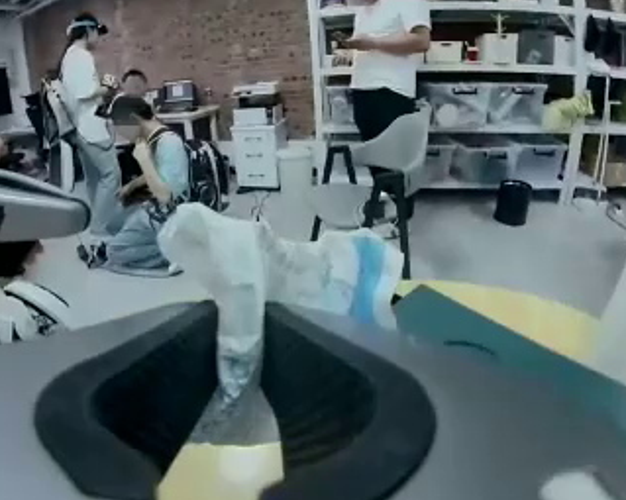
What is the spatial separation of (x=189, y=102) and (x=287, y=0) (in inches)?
55.42

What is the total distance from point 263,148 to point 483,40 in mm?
1889

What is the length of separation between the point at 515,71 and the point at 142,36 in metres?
3.619

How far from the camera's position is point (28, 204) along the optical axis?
13.6cm

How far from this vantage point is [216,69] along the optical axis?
249.3 cm

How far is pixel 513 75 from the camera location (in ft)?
6.338

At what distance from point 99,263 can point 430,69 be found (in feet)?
8.251

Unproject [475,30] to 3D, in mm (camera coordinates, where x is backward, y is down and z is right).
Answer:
(-1963, -1681, 1475)

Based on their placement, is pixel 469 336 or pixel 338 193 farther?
pixel 338 193

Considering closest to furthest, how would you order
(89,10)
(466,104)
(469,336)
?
(469,336), (466,104), (89,10)

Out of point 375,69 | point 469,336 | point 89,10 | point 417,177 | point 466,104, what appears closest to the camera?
point 469,336

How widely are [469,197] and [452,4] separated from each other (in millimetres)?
1452

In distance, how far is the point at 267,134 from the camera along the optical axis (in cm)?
228.4

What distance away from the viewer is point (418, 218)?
2.111m

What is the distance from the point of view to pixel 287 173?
2.369 metres

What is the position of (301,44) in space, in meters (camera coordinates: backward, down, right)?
(-2.310, -1.871, -0.034)

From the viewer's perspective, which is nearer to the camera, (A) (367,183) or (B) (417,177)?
(B) (417,177)

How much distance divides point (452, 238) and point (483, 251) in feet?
0.696

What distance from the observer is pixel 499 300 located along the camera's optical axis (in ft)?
1.294

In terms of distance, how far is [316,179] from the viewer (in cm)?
247.6

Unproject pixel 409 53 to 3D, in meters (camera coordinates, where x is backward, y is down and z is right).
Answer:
(-1.246, -0.912, 0.518)

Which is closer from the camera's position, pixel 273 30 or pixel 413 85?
pixel 413 85

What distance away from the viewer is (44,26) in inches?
90.34
